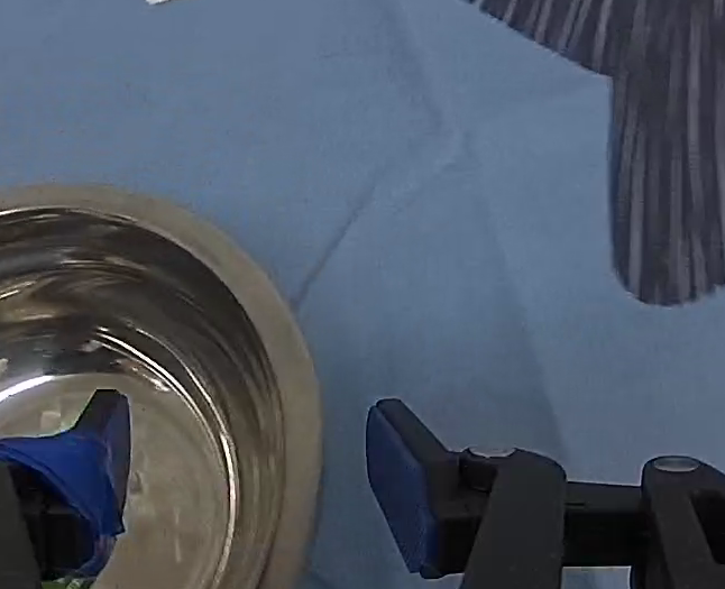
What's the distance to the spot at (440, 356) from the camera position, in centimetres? 21.3 cm.
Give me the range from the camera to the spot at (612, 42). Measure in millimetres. 264 mm.
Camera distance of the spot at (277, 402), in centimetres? 14.9 cm.
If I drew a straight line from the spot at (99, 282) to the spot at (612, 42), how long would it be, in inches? 7.2 in.
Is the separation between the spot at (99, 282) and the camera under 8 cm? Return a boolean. False
